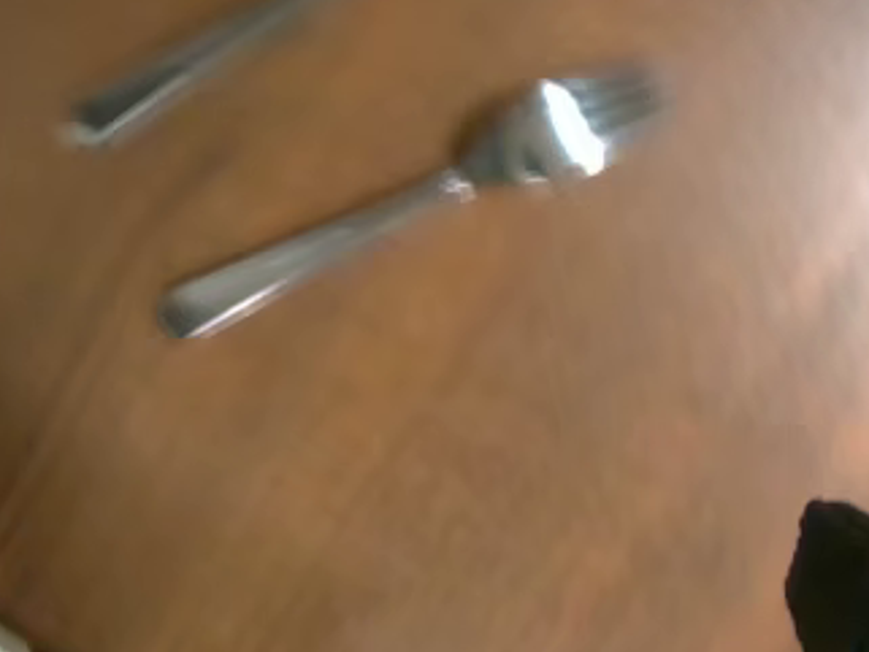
How far does the utensil @ (550, 142) sit from the gripper fingertips? A rough figure will do.
21 cm.

how far the slim metal handle @ (231, 290) from gripper fingers
A rough figure will do.
21 cm.

